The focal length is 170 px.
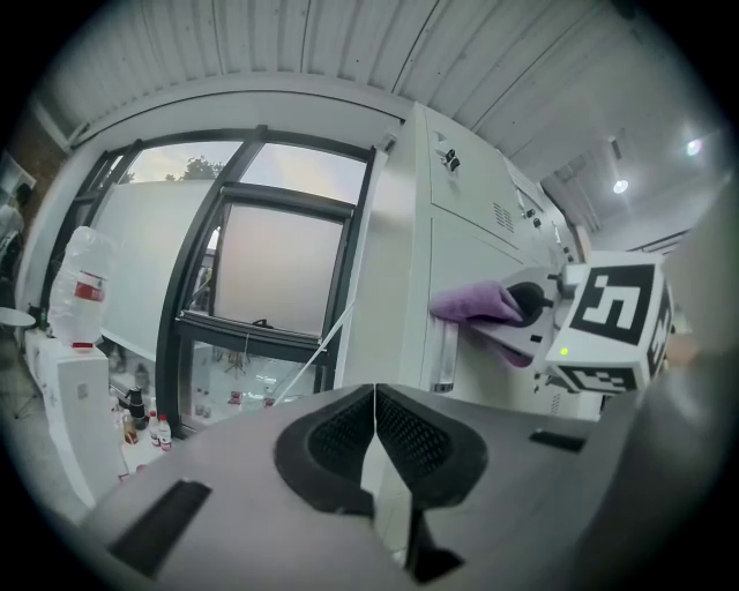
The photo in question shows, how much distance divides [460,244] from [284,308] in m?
1.004

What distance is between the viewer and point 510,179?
1.314 feet

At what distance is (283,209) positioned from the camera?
3.108ft

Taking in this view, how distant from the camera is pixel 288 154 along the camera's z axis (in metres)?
1.070

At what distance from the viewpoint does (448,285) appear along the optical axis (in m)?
0.238

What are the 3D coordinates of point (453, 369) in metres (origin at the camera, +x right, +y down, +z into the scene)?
(0.113, 0.102, 0.218)

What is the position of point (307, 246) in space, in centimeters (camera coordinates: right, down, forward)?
(-39.0, -30.6, 100.5)

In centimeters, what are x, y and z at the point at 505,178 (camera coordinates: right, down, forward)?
(40.0, -35.5, 38.6)

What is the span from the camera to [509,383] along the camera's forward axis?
0.817ft

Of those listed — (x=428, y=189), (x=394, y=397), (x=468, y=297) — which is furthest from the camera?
(x=428, y=189)

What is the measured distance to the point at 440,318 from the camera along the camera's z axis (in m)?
0.223

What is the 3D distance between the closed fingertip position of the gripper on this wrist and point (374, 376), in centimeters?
16.2

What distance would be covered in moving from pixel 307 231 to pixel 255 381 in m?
1.121

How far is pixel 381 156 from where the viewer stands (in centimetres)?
89.5

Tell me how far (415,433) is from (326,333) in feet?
2.927

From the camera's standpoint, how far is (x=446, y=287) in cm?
23.6

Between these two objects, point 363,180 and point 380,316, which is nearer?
point 380,316

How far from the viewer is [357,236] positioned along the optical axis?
960mm

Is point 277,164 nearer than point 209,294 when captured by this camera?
No

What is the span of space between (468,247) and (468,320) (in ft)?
0.445

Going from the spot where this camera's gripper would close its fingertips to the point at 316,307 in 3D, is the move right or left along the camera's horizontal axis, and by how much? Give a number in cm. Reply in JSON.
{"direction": "left", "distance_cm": 33.9}

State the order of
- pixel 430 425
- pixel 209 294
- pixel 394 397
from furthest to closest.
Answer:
pixel 209 294 → pixel 394 397 → pixel 430 425

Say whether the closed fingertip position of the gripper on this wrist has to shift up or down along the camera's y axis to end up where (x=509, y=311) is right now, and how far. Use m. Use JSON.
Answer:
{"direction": "up", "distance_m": 0.038}

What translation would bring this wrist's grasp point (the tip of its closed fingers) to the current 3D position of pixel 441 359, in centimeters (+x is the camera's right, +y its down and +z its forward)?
(8.5, 3.1, 10.5)

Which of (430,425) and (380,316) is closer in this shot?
(430,425)

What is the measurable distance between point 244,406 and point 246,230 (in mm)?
1272

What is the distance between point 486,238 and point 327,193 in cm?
112.8
